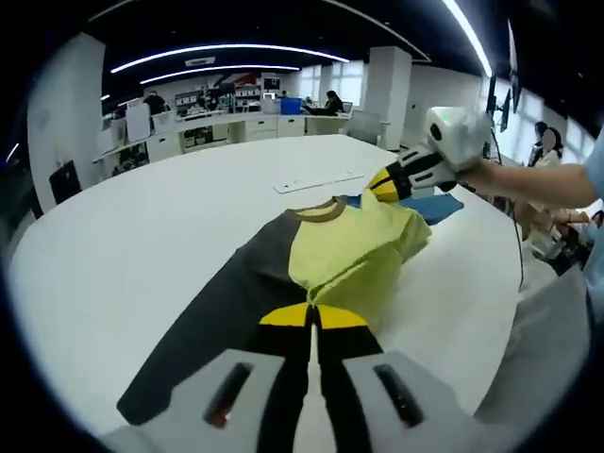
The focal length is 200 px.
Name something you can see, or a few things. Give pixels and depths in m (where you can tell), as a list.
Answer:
- long white strip [315,182]: 0.533 m
- garment [321,260]
- large white table [142,236]: 0.307 m

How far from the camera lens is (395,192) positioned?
25.7 cm

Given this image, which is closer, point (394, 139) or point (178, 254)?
point (178, 254)

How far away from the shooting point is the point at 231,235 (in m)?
0.340

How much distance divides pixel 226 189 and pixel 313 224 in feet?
0.875

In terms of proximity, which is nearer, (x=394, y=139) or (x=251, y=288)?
(x=251, y=288)

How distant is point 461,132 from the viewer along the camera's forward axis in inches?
6.65

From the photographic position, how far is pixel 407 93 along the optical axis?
3350 mm

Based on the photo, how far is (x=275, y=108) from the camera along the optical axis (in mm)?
2409

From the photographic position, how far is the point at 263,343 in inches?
2.85

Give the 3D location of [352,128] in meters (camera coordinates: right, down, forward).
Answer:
(0.619, -1.398, 2.696)

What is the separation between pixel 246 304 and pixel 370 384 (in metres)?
0.211

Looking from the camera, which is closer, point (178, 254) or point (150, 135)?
point (178, 254)

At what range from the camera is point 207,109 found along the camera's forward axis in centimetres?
454.9

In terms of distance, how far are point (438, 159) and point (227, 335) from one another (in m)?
0.357

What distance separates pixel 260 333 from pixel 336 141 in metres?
1.046

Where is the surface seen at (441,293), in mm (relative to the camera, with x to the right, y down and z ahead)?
(209, 113, 255)

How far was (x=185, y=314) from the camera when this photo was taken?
0.198m
